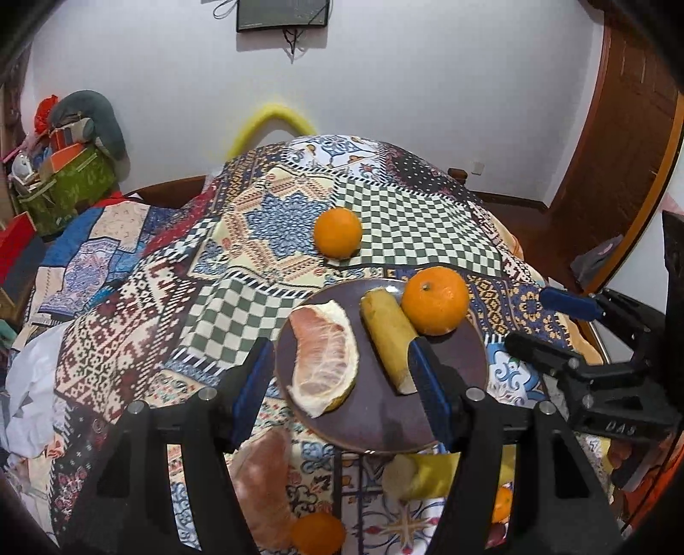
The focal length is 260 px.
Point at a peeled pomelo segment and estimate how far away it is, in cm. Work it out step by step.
Position in the image: (326, 365)
Edge pixels: (296, 358), (357, 360)
Size in the image = sqrt((357 - 296)^2 + (360 - 358)^2) = 61 px
Physical size ≈ 5.1 cm
Depth = focal length * physical size / size in the image = 260 * 5.1 / 61 = 21.7 cm
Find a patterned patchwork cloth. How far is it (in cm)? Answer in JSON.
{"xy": [217, 282], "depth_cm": 26.9}
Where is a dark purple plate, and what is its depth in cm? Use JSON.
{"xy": [376, 419], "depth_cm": 18.5}
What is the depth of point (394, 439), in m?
0.166
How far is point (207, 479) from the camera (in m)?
0.041
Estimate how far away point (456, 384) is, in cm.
8.0
